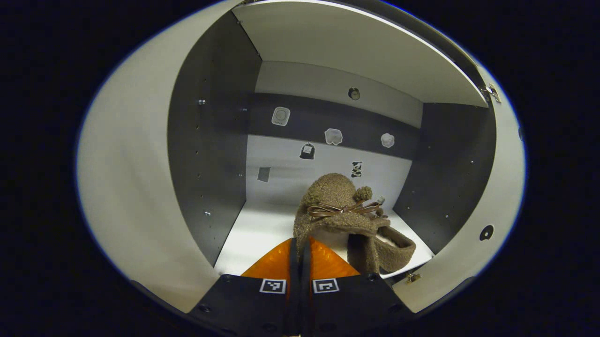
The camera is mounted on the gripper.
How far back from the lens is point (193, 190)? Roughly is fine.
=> Roughly 14 centimetres.
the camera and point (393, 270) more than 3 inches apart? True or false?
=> true
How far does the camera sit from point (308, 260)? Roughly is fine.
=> Around 8 centimetres.
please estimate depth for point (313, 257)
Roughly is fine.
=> 9 centimetres from the camera.
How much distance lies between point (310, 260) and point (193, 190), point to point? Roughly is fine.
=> The distance is about 15 centimetres.
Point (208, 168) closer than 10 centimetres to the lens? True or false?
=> false
